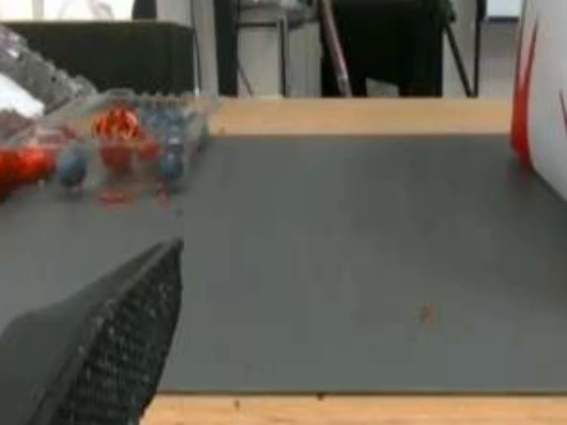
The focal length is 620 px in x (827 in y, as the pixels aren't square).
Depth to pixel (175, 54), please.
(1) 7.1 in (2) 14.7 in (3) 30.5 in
(3)
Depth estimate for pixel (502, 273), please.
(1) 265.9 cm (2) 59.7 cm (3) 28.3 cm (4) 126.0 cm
(3)
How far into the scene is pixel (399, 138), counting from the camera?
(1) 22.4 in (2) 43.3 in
(1)
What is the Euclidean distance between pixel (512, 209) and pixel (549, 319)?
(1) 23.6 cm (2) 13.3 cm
(2)
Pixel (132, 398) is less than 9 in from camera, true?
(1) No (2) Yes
(2)
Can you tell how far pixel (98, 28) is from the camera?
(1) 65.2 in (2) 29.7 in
(2)
